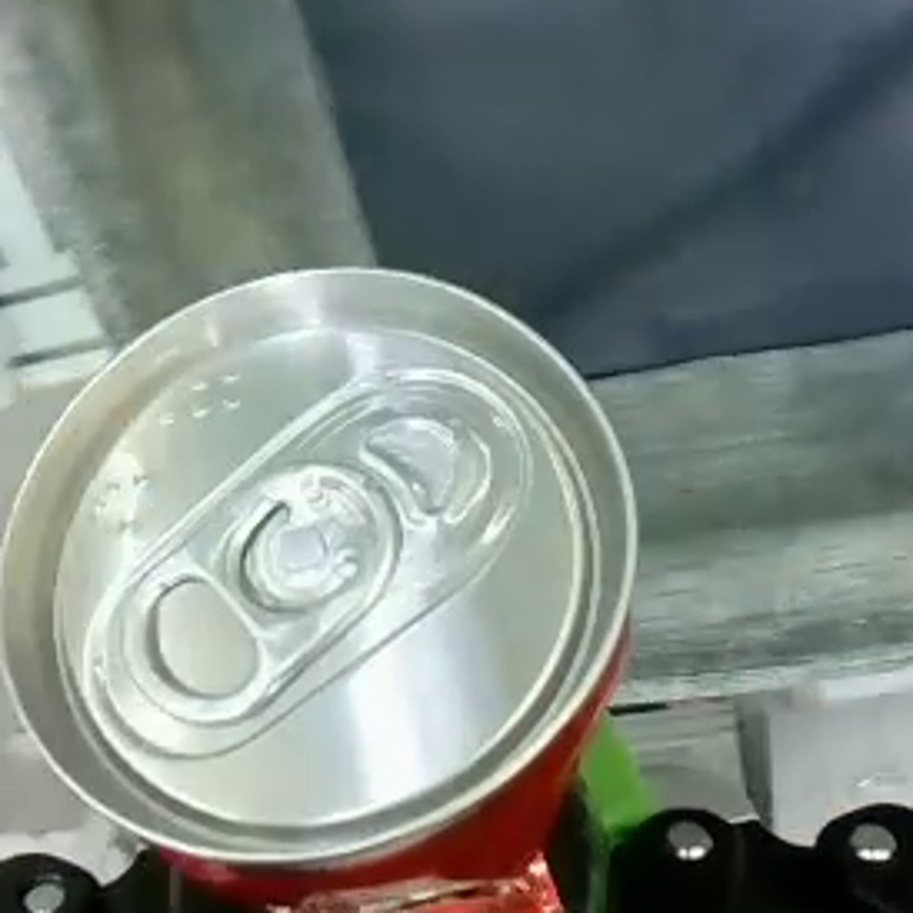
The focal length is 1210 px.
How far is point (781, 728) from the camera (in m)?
1.532
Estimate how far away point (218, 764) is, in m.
0.095
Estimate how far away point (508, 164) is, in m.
0.290
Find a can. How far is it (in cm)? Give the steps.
Location: (321, 548)
Edges: (192, 872), (452, 287)
Size in the image = √((452 − 192)² + (872 − 287)²) = 640 px
True size ≈ 5.5 cm
Distance = focal length × true size ÷ size in the image = 1210 × 5.5 ÷ 640 = 10.4 cm
